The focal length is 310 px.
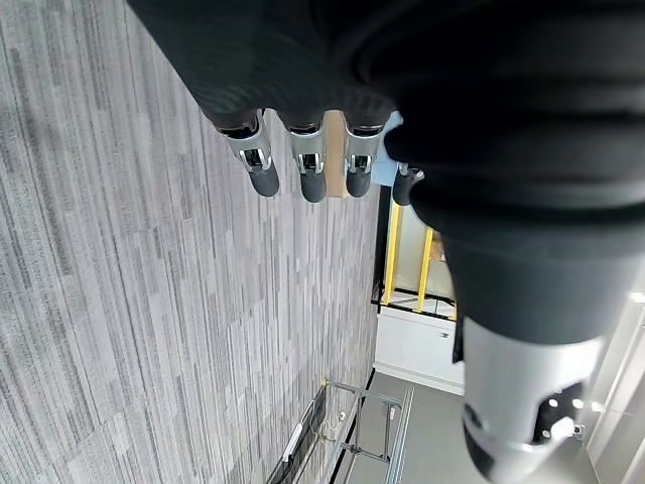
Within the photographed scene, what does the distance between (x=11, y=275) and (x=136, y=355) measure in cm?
29.2

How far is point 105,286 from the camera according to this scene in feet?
1.873

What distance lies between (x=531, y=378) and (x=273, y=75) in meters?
0.084

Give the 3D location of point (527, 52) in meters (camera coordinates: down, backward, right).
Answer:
(-0.027, -0.041, 0.026)

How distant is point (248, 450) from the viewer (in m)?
1.239

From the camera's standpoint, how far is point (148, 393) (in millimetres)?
720

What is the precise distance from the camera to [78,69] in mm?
462

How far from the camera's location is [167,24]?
0.062m

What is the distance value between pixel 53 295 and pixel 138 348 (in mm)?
218

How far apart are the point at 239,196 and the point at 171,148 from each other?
0.880 ft

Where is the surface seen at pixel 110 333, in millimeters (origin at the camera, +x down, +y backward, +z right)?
(142, -598, -417)

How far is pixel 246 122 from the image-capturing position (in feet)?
0.343

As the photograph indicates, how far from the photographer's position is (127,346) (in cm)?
63.9

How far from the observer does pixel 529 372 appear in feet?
0.200

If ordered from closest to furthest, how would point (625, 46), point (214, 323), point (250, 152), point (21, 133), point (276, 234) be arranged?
point (625, 46) → point (250, 152) → point (21, 133) → point (214, 323) → point (276, 234)

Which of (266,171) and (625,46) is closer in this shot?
(625,46)

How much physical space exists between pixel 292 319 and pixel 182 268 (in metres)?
0.755

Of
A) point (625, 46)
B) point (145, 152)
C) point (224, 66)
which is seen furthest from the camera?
point (145, 152)

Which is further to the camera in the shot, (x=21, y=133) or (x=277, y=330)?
(x=277, y=330)

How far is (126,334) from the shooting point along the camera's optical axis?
0.630 m

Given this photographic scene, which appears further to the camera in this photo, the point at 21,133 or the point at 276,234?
the point at 276,234

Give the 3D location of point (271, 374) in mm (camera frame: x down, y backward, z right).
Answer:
(488, -1324, -246)

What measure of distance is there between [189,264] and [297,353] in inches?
36.83
